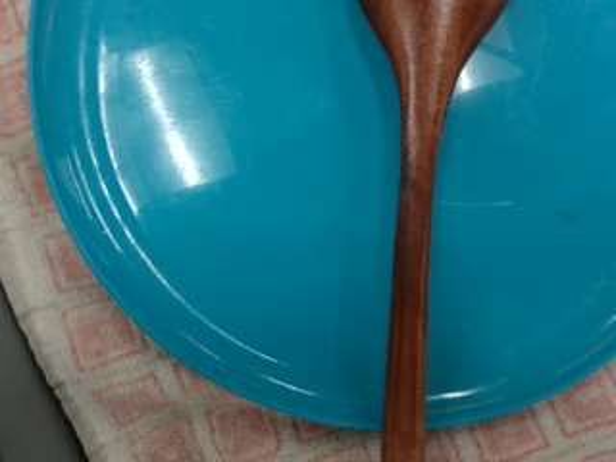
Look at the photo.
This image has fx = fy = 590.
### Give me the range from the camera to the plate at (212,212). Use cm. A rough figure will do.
15

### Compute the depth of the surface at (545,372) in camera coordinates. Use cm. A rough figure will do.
15

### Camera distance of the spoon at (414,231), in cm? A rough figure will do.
14

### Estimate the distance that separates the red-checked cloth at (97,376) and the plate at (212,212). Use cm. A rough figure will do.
5

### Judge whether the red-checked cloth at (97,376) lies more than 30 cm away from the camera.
no

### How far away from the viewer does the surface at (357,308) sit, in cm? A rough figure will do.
15

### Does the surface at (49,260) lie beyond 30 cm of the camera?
no

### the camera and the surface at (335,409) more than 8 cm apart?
yes

